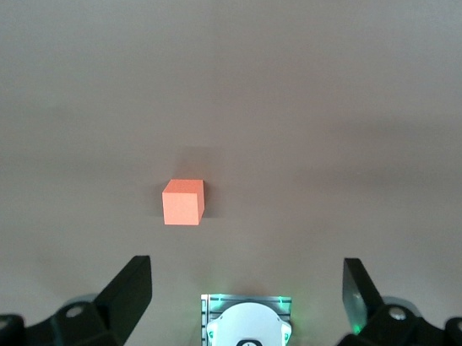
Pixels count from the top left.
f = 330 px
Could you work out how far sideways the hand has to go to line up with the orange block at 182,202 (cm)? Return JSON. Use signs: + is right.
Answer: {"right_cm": -13.9}
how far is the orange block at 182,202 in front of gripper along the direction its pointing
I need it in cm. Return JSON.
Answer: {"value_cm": 39.6}
